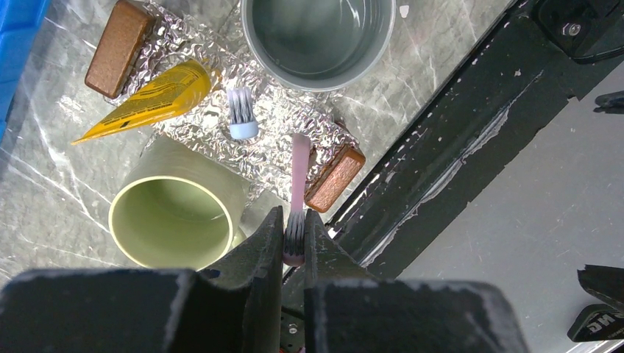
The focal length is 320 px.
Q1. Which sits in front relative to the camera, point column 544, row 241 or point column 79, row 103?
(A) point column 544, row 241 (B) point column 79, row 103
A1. (B) point column 79, row 103

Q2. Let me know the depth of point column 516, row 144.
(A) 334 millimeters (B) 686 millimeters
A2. (A) 334 millimeters

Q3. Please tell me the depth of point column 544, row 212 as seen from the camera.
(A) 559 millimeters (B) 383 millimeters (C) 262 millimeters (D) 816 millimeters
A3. (B) 383 millimeters

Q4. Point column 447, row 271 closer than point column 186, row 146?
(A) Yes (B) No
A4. (B) No

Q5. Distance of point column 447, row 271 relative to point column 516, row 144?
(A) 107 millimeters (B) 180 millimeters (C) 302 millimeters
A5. (B) 180 millimeters

